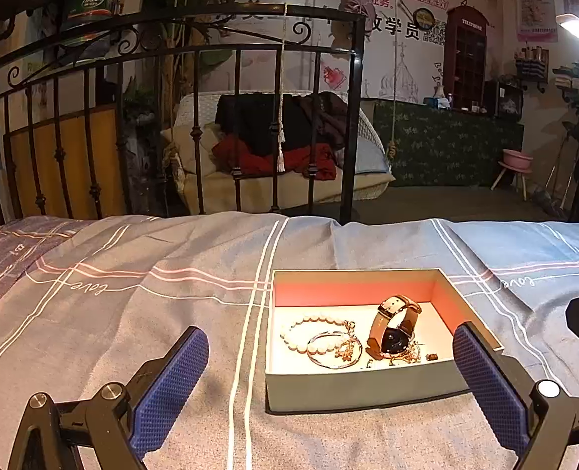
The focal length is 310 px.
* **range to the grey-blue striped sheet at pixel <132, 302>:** 32.5 centimetres.
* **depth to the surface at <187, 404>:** 21.4 centimetres.
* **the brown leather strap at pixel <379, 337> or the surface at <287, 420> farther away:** The brown leather strap at pixel <379, 337>.
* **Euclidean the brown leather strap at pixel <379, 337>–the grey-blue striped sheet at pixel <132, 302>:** 27.7 centimetres.
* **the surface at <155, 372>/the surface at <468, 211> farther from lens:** The surface at <468, 211>.
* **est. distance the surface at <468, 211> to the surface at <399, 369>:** 221.9 centimetres.
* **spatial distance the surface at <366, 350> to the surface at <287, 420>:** 11.2 centimetres.
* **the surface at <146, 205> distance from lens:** 183.5 centimetres.
